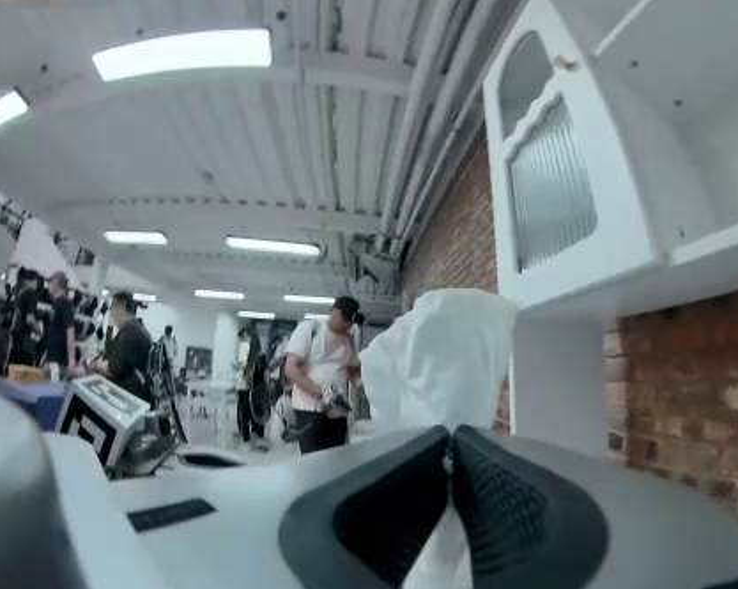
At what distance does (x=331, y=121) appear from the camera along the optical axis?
1.92 metres

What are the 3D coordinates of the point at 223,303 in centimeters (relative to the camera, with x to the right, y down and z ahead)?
(-287.0, 16.7, 528.8)

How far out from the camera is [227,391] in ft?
10.79

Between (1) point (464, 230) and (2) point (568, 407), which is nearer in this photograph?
(2) point (568, 407)

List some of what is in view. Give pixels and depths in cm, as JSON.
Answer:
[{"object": "tissue", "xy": [443, 349], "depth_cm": 11.0}]

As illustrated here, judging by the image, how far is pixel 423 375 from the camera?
112mm

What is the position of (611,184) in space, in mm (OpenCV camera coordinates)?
(242, -119, 188)

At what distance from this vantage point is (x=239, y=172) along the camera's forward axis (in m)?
2.65

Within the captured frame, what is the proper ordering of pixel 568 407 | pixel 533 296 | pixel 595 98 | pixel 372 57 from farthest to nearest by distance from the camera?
pixel 372 57, pixel 568 407, pixel 533 296, pixel 595 98

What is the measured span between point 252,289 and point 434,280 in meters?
4.08

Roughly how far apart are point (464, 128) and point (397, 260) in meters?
2.37

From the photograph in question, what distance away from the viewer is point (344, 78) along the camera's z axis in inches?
52.73

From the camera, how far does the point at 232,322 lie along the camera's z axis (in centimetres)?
532.6

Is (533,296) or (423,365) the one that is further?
(533,296)

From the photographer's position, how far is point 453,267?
1616 mm

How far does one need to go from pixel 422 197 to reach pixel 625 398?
1.98 m

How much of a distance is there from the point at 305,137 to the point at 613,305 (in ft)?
7.94

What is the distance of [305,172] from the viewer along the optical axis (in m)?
2.57
